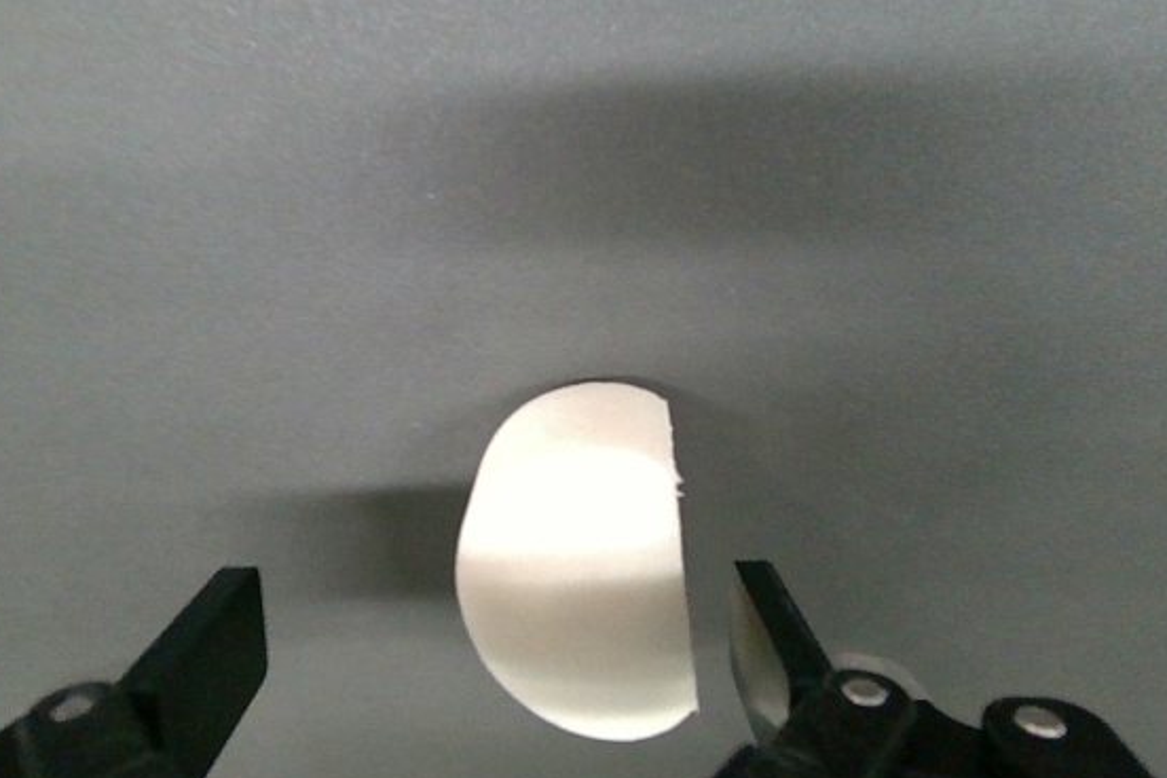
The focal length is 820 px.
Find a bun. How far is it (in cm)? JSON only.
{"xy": [578, 586], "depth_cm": 14.4}
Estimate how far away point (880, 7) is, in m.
0.141
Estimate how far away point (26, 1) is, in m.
0.148
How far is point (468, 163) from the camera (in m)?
0.153
